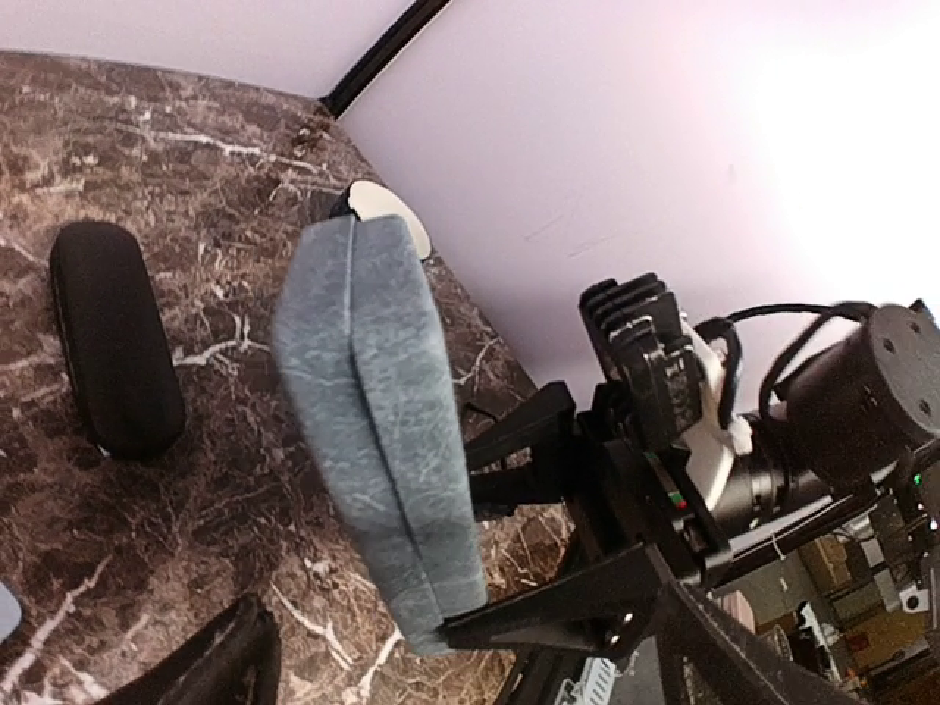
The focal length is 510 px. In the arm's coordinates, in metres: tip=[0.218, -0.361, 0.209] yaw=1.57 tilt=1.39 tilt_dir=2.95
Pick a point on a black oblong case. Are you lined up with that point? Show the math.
Black oblong case: pixel (119, 360)
Where the gripper would land if it went straight down: (176, 690)
Gap right in the image ≈ -0.098 m
Gap up in the image ≈ 0.140 m
Image right, in the arm's axes = (cos(yaw), sin(yaw)) = (cos(1.57), sin(1.57)) = (0.001, 1.000)
Image up, in the arm's axes = (-sin(yaw), cos(yaw)) = (-1.000, 0.001)
Move = gap right * image right + gap up * image up = -0.098 * (0.001, 1.000) + 0.140 * (-1.000, 0.001) = (-0.140, -0.098) m
Target = tip + move = (0.218, -0.361) + (-0.140, -0.098) = (0.078, -0.459) m
Length of the move = sqrt((-0.140)^2 + (-0.098)^2) = 0.171 m
Lined up (within 0.02 m)? 0.171 >= 0.02, so no
